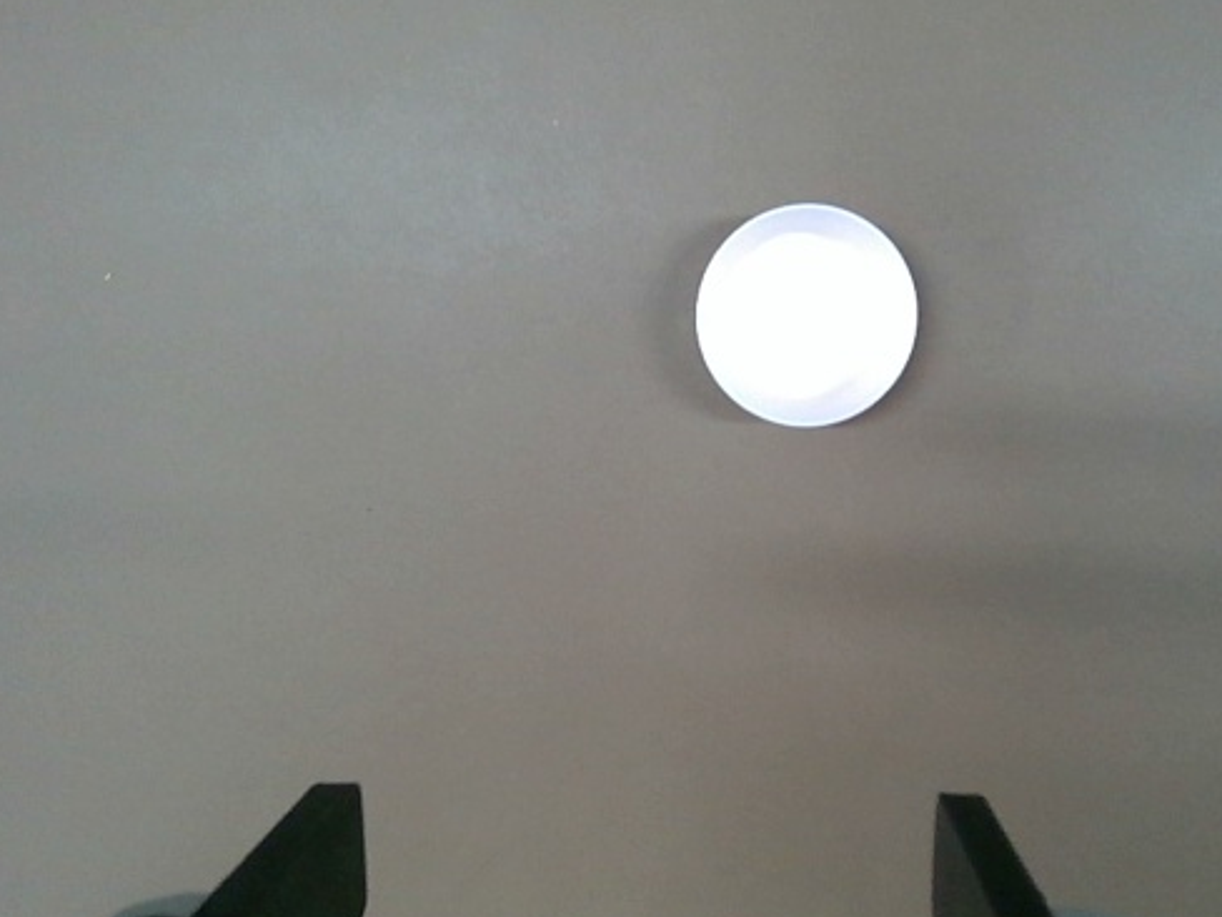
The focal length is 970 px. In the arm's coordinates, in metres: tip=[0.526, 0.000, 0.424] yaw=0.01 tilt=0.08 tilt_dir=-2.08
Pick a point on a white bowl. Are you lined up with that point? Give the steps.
White bowl: at (805, 319)
Going straight down, the gripper lands at: (722, 474)
Gap right in the image ≈ 0.050 m
Gap up in the image ≈ 0.092 m
Image right, in the arm's axes = (cos(yaw), sin(yaw)) = (cos(0.01), sin(0.01)) = (1.000, 0.010)
Image up, in the arm's axes = (-sin(yaw), cos(yaw)) = (-0.010, 1.000)
Move = gap right × image right + gap up × image up = 0.050 × (1.000, 0.010) + 0.092 × (-0.010, 1.000) = (0.049, 0.092) m
Goal = tip + move = (0.526, 0.000) + (0.049, 0.092) = (0.575, 0.092) m
Length of the move = √(0.049² + 0.092²) = 0.104 m
Lined up (within 0.02 m)? 0.104 ≥ 0.02, so no
